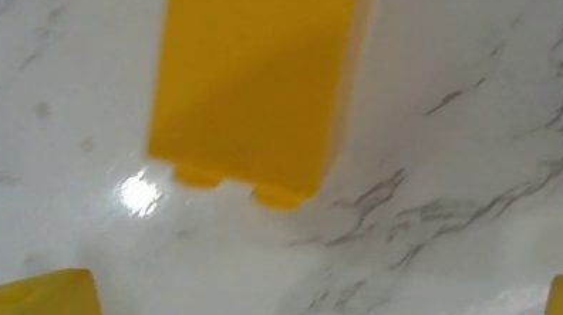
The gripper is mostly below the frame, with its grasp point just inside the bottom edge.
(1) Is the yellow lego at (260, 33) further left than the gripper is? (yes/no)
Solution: Yes.
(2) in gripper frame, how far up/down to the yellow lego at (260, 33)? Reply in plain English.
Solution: In the end effector's frame, the vertical correction needed to align with the yellow lego at (260, 33) is 0.041m up.
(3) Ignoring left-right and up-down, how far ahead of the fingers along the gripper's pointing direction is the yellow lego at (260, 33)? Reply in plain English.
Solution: In the gripper's forward direction, the gap from the tips to the yellow lego at (260, 33) measures 0.019m.
